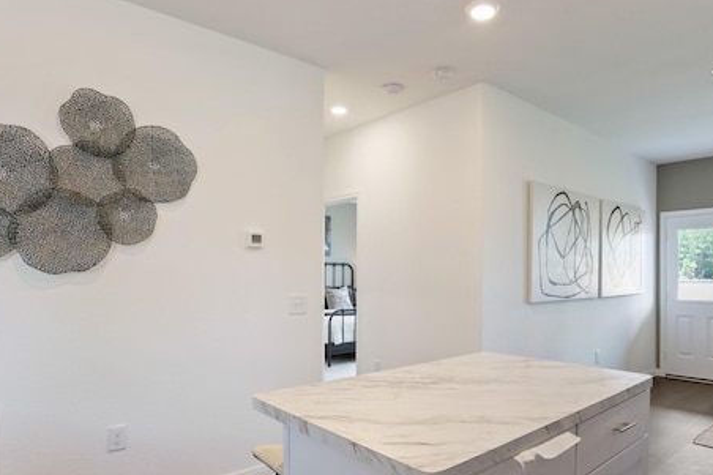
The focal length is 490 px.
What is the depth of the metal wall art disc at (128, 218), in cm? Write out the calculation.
Endpoints: (98, 215), (158, 215)
Physical span ≈ 30.1 cm
Span in the image = 158 - 98 = 60 px
Distance from the camera = focal length × physical span / span in the image = 490 × 30.1 / 60 = 245.8 cm
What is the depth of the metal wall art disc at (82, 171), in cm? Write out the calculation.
Endpoints: (53, 163), (123, 187)
Physical span ≈ 35.4 cm
Span in the image = √((123 - 53)² + (187 - 163)²) = 74 px
Distance from the camera = focal length × physical span / span in the image = 490 × 35.4 / 74 = 234.4 cm
